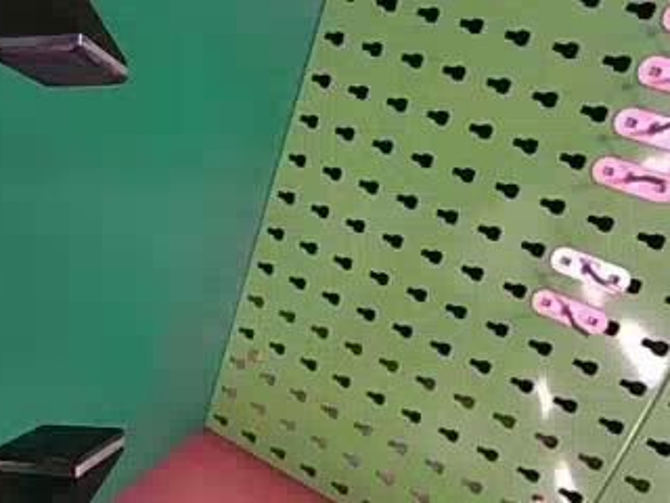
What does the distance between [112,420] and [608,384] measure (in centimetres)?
61.3

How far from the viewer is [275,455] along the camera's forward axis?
741 millimetres

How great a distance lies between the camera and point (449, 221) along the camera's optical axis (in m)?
0.602

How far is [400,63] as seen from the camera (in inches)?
23.06

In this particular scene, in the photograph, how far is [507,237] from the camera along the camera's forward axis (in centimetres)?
56.5

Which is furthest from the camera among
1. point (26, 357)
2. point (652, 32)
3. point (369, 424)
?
point (369, 424)

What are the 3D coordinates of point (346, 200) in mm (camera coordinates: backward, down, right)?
(-640, -72, 17)

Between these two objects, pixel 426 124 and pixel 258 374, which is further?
pixel 258 374

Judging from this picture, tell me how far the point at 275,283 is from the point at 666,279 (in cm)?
51.2

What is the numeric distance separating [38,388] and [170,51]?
0.343 metres

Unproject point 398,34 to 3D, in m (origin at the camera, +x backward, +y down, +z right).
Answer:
(-0.583, -0.281, 0.083)

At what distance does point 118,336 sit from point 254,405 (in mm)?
306

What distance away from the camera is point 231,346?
0.747 m

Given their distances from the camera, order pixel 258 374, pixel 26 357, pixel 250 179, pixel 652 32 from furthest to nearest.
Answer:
pixel 258 374 → pixel 250 179 → pixel 652 32 → pixel 26 357

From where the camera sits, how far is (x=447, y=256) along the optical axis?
597mm

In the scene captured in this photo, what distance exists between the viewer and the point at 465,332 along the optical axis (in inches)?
23.62

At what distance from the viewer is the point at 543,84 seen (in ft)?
1.729

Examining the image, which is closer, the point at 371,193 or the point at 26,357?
the point at 26,357

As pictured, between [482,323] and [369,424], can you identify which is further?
[369,424]

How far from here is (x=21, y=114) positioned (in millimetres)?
323

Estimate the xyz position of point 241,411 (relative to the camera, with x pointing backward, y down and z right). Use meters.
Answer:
(-0.755, 0.268, -0.155)

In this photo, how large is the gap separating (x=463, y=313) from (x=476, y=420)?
5.79 inches

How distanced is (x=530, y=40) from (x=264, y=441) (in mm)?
696
